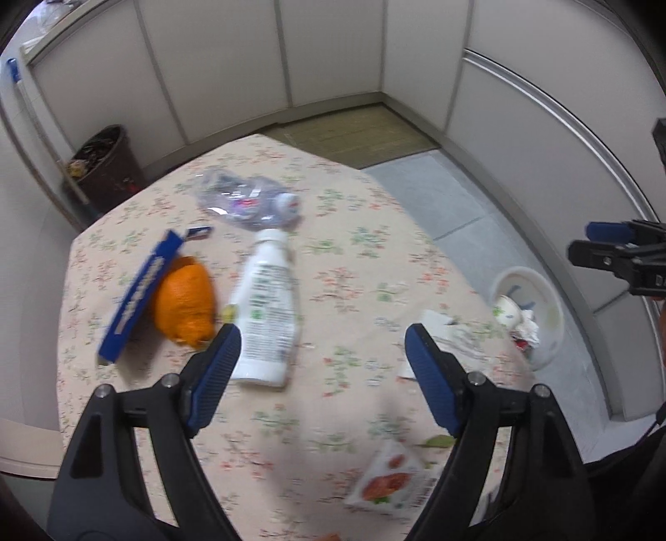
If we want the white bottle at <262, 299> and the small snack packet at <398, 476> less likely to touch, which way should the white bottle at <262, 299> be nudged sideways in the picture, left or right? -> Left.
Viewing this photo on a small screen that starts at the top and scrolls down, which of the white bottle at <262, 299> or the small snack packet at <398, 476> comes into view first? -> The white bottle.
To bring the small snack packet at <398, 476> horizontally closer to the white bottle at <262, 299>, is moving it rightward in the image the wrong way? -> Yes.
